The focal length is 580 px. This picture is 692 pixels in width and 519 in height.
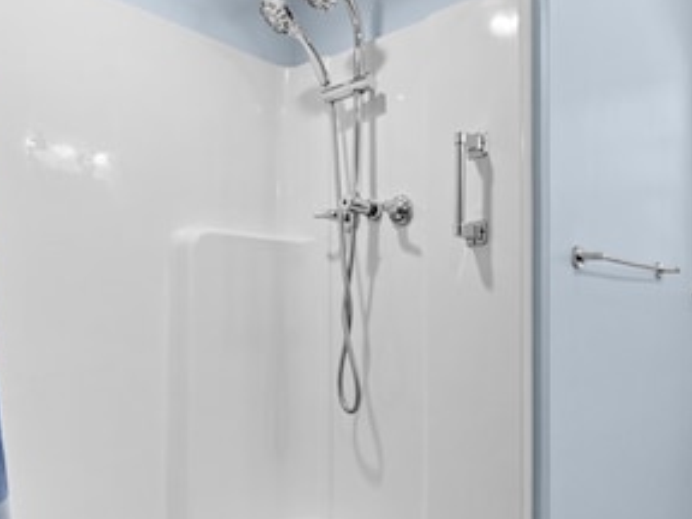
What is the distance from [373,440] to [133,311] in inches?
26.5

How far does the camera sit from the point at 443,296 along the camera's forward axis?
1.41m

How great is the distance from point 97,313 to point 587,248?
1.18 m

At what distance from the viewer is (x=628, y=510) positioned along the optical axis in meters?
1.45

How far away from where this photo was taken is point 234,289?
5.86 ft

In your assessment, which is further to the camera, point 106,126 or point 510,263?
point 106,126

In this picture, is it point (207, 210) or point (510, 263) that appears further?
point (207, 210)

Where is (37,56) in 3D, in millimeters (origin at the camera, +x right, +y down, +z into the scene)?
(-632, -435, 1573)

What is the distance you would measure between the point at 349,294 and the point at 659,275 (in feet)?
3.19

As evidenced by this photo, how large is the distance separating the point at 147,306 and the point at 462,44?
102 centimetres

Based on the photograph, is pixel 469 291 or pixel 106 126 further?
pixel 106 126

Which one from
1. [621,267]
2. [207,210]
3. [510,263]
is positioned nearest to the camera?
[510,263]

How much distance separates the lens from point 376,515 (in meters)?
1.54

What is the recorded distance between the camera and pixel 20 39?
155 centimetres

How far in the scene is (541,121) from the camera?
1255 millimetres

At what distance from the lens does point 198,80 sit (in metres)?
1.83

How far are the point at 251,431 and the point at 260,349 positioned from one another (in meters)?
0.23

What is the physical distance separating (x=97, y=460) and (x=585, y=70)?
4.88 feet

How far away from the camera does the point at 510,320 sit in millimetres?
1239

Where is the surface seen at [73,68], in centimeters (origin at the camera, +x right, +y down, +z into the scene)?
(-58, -43, 162)

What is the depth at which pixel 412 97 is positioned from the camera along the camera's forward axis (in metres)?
1.56

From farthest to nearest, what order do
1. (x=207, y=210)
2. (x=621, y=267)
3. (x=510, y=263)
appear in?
1. (x=207, y=210)
2. (x=621, y=267)
3. (x=510, y=263)

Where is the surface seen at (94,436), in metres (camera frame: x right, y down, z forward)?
(-0.54, 0.42, 1.54)
